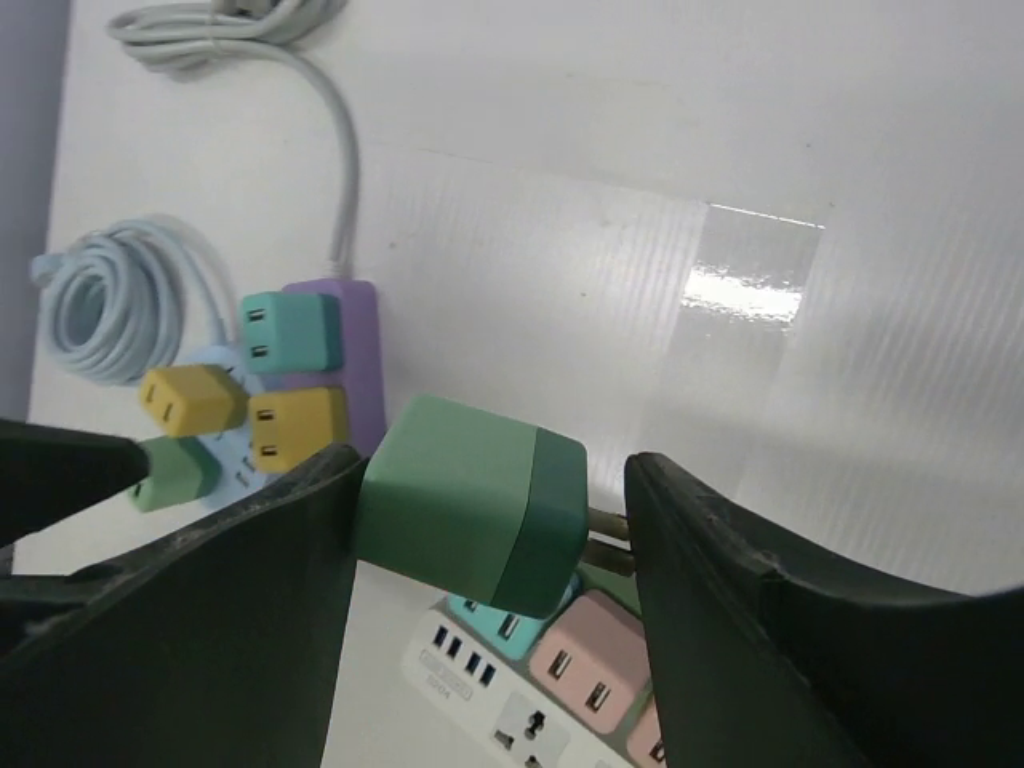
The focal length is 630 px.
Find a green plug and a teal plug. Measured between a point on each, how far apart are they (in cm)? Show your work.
Green plug: at (183, 468), depth ≈ 37.7 cm
Teal plug: at (290, 328), depth ≈ 30.8 cm
Offset in the image plane ≈ 11.9 cm
Depth offset = 37.7 − 30.8 = 6.9 cm
Total distance = √(offset in the image plane² + depth offset²) = √(11.9² + 6.9²) = 13.8 cm
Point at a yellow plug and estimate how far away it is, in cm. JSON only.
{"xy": [194, 400], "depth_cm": 34.7}
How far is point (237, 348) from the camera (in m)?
0.390
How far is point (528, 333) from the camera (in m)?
0.323
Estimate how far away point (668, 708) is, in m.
0.111
